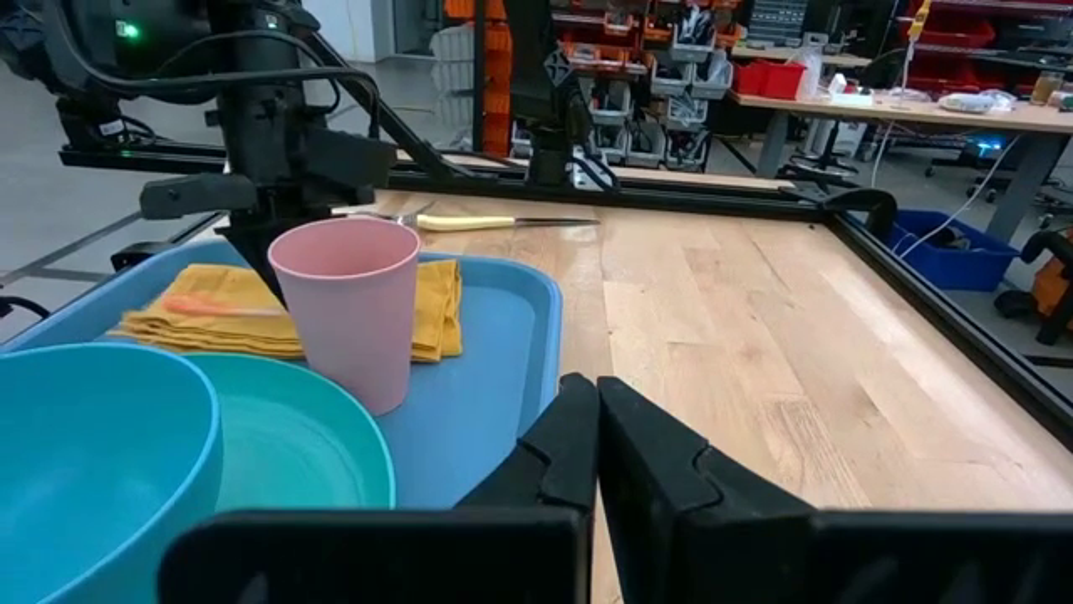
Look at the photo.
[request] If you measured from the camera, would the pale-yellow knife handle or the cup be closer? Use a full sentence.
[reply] Between the cup and the pale-yellow knife handle, the nearer to the camera turns out to be the cup.
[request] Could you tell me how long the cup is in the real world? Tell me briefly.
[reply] The longest measurement of the cup is around 10.3 centimeters.
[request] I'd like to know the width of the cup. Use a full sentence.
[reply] To fit around the cup, the fingers should spread 7.0 centimeters.
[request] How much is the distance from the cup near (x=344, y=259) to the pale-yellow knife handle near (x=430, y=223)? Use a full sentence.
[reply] A straight line from the cup near (x=344, y=259) to the pale-yellow knife handle near (x=430, y=223) would be 26.6 centimeters long.
